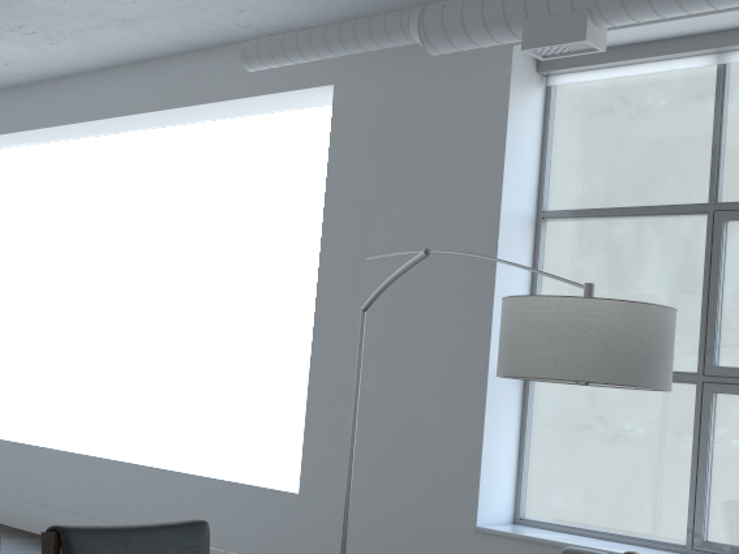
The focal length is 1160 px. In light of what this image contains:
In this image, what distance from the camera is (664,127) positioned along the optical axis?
1822 cm

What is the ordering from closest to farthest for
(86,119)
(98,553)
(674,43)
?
(98,553) → (674,43) → (86,119)

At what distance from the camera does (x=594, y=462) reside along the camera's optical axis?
16317 millimetres

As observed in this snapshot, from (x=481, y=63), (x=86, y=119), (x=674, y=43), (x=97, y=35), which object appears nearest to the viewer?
(x=674, y=43)

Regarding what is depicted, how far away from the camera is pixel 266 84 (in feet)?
22.5

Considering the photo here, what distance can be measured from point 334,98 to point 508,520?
2483mm

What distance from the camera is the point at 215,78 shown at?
23.5 feet

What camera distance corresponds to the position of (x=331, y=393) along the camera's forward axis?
6227 millimetres

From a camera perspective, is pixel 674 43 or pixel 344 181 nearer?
pixel 674 43

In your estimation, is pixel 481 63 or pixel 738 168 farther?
pixel 738 168

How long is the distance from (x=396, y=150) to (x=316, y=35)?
80 centimetres

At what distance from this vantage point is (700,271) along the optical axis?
17.9 m

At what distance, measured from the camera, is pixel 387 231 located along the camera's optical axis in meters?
6.12

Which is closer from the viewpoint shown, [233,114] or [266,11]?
[266,11]

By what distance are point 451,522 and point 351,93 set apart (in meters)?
2.39

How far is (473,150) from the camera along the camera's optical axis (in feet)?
19.1

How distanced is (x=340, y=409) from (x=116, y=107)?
9.54 ft

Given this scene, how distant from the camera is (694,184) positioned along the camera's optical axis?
706 inches

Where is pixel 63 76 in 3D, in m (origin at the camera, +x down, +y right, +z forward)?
(-1.44, -2.19, 8.18)

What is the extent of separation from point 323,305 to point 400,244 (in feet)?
1.96

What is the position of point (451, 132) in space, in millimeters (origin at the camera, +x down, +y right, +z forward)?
(-733, 412, 5937)

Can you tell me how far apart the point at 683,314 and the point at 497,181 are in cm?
1234

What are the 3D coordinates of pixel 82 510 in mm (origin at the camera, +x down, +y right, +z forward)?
(1539, -1889, 7472)
